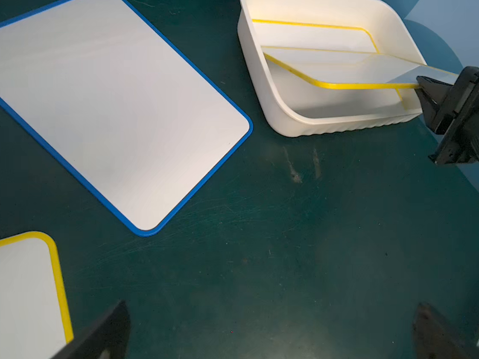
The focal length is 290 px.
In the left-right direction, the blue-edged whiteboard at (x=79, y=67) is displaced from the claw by 234 millimetres to the left.
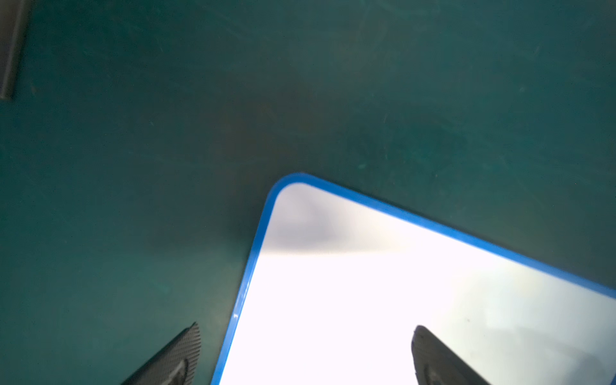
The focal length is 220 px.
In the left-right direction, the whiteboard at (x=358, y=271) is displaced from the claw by 36 millimetres to the right.
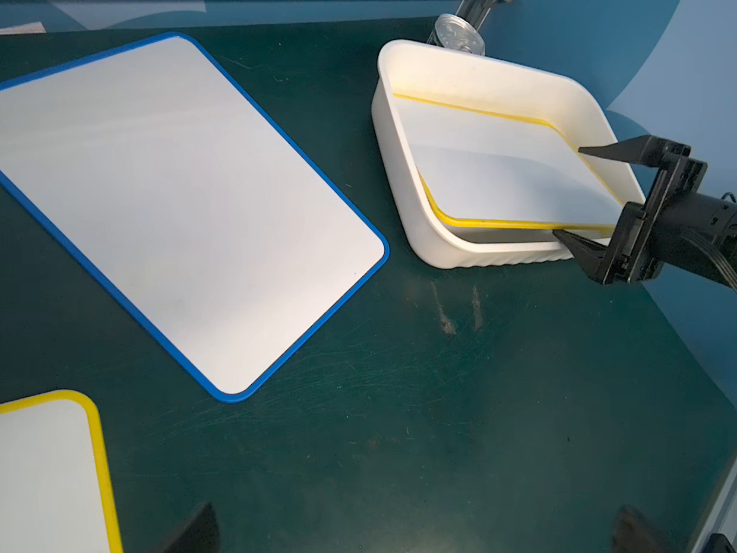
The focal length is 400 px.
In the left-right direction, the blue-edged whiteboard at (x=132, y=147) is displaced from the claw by 233 millimetres to the left.
